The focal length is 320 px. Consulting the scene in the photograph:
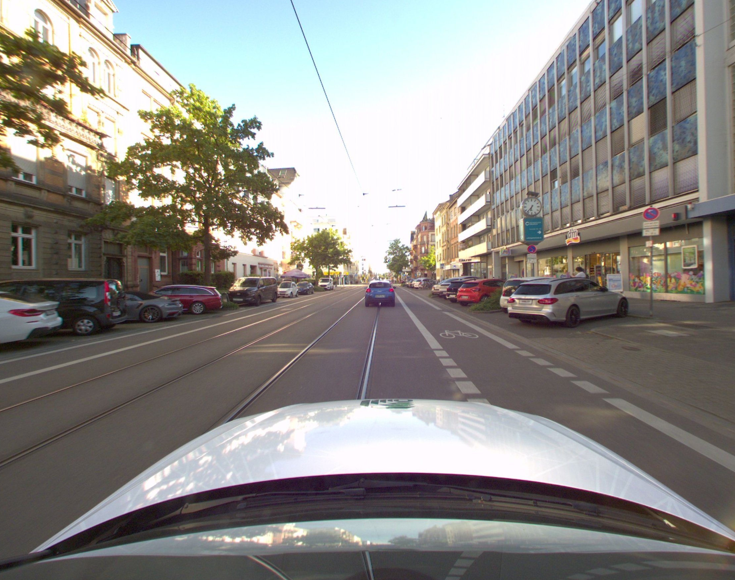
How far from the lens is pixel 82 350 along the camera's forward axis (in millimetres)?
8184

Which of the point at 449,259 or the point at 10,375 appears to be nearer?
the point at 10,375

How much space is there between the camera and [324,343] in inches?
315

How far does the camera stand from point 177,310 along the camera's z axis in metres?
14.4

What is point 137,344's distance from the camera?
875 centimetres

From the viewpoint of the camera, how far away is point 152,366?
640 cm

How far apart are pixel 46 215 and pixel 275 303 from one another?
41.9 ft

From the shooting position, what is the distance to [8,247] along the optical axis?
14.3 meters

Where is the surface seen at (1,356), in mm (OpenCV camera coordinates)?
(-8384, 1486, 7880)

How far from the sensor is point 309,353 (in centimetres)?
695

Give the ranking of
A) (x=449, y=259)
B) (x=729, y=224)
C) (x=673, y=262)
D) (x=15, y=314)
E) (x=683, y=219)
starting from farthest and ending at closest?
(x=449, y=259), (x=673, y=262), (x=683, y=219), (x=729, y=224), (x=15, y=314)

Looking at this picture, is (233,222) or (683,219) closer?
(683,219)

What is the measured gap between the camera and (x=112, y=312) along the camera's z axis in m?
11.1

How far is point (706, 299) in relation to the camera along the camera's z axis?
11821 mm

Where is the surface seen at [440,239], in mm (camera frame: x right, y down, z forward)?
(16086, -10913, 69329)

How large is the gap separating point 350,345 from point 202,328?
22.2ft

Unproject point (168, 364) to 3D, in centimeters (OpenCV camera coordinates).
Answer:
(-380, 139, 641)

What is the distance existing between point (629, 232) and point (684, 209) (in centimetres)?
389

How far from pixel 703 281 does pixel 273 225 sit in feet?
69.7

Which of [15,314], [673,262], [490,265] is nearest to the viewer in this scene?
[15,314]

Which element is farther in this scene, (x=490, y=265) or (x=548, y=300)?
(x=490, y=265)

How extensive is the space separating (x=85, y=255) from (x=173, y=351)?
15518 mm

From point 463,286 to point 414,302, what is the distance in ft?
15.8
